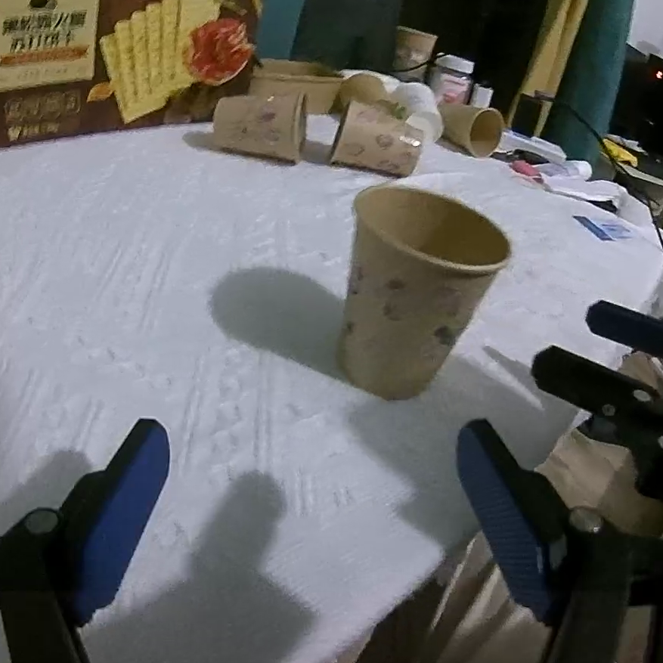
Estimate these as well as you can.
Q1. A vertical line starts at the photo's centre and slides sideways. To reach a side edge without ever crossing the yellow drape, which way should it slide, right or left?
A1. left

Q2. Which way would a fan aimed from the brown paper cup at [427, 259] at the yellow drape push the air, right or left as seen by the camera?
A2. right

